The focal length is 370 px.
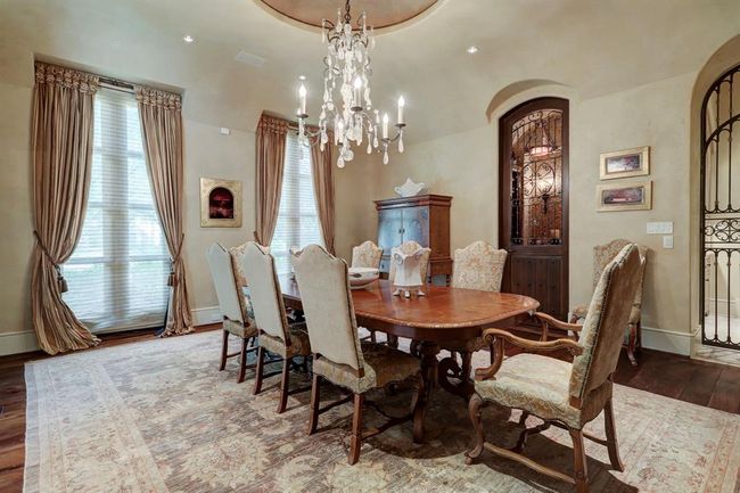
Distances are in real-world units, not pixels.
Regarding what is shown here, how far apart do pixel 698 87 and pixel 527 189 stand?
187 centimetres

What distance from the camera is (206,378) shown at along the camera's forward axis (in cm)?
305

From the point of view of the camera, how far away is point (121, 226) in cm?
441

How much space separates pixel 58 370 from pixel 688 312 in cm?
590

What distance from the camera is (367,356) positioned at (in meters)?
2.12

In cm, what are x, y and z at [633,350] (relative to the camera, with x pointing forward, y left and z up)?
(342, -245, -96)

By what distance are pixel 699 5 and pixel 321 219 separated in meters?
4.93

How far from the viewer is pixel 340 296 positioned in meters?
1.82

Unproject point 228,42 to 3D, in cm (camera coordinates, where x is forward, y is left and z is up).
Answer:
(398, 153, 220)

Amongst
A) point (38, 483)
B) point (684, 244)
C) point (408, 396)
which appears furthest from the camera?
point (684, 244)

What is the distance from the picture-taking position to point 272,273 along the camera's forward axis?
2367 mm

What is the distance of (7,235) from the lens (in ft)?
12.2

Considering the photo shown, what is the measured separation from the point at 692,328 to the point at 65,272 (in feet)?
21.5

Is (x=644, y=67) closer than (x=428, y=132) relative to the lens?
Yes

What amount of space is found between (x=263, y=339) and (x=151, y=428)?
0.83 metres

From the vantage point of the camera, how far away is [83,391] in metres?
2.83

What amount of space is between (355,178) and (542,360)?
514cm

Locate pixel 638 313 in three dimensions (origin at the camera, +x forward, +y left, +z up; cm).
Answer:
(346, -253, -63)

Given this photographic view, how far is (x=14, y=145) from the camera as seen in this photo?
374 centimetres

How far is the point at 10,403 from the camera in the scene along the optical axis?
261 centimetres

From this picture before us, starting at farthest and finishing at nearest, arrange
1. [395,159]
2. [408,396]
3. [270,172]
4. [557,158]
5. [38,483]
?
[395,159] → [270,172] → [557,158] → [408,396] → [38,483]

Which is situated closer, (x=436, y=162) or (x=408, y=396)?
(x=408, y=396)

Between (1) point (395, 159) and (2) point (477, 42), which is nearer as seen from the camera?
(2) point (477, 42)
